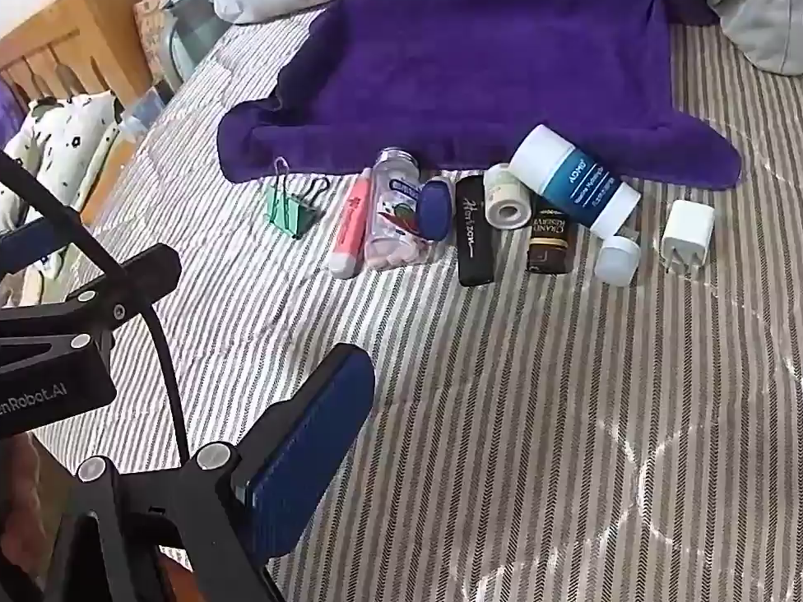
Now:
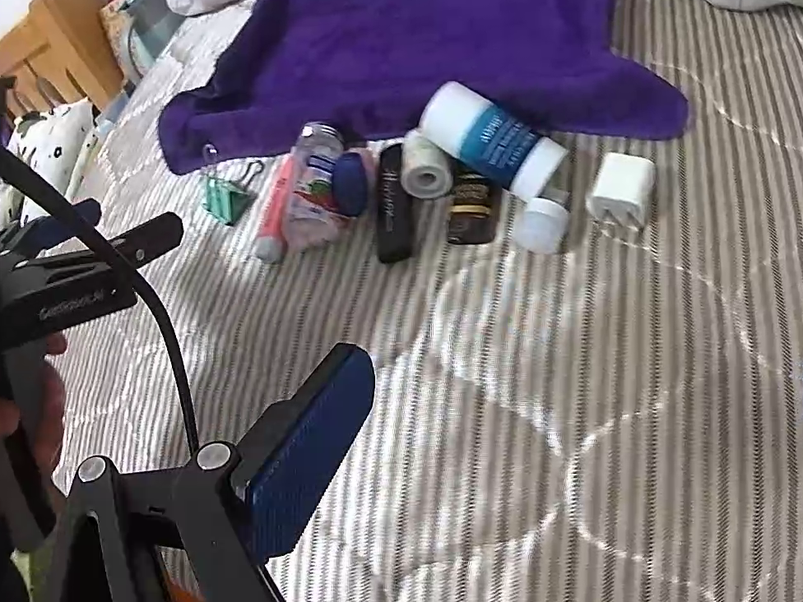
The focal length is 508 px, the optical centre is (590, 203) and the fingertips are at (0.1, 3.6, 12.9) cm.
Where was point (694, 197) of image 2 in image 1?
[746, 242]
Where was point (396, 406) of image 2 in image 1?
[479, 418]
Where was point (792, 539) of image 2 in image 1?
out of view
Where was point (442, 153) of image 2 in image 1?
[526, 189]
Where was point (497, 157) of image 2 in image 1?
[582, 197]
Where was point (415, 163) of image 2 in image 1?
[499, 196]
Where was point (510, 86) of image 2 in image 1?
[580, 131]
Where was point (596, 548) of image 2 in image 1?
[664, 544]
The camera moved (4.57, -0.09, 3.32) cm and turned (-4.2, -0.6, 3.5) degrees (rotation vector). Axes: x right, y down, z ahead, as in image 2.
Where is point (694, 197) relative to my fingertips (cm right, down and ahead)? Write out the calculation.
In image 1: (746, 242)
Lens distortion: too large to triangulate
Depth by eye ≈ 27.9 cm
Right of the camera = (x − centre x) × depth ÷ focal length = (694 − 590) × 27.9 ÷ 508 = 5.7 cm
Down from the camera = (y − centre y) × depth ÷ focal length = (197 − 203) × 27.9 ÷ 508 = -0.3 cm
Offset = (right, down, depth) − fingertips = (5.7, -0.3, 27.9) − (0.1, 3.6, 12.9) = (5.6, -3.9, 15.0) cm
Between the fingers? no
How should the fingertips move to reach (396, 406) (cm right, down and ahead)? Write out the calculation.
In image 1: (479, 418)
Lens distortion: too large to triangulate
Depth by eye ≈ 22.2 cm
Right of the camera ≈ -9.6 cm
Down from the camera ≈ 10.0 cm
Offset = (right, down, depth) − fingertips = (-9.6, 10.0, 22.2) − (0.1, 3.6, 12.9) = (-9.7, 6.4, 9.3) cm
Between the fingers? no
